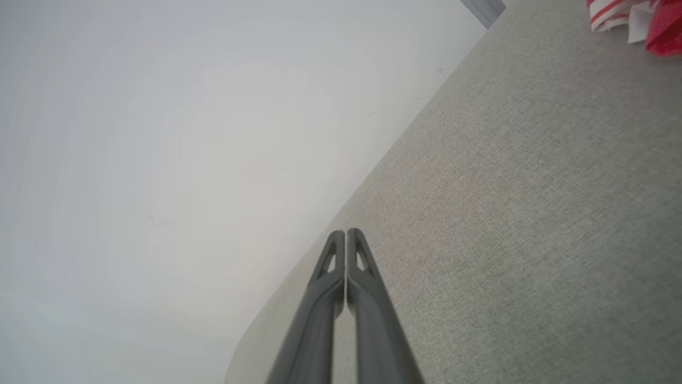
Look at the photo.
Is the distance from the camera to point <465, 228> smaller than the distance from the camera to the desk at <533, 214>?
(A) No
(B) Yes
(A)
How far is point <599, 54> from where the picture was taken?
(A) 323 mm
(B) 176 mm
(B)
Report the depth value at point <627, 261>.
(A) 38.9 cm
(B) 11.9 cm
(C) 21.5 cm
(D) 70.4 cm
(B)
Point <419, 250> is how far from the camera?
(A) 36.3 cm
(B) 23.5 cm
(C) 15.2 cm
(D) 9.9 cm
(B)
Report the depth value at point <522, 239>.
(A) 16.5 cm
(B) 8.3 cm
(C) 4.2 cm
(A)
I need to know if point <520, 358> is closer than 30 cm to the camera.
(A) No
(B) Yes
(B)
